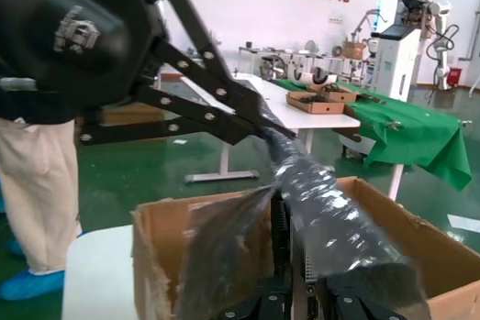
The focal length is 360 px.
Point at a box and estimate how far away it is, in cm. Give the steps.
Position in the image: (331, 106)
Endpoints: (286, 99), (343, 107)
Span in pixels = √((343 - 286)² + (107 - 99)²) = 58 px
Physical span ≈ 28.1 cm
Depth = focal length × physical span / span in pixels = 360 × 28.1 / 58 = 174.4 cm
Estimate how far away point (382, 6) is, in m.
7.093
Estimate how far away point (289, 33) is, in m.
6.529
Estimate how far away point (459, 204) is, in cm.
254.1
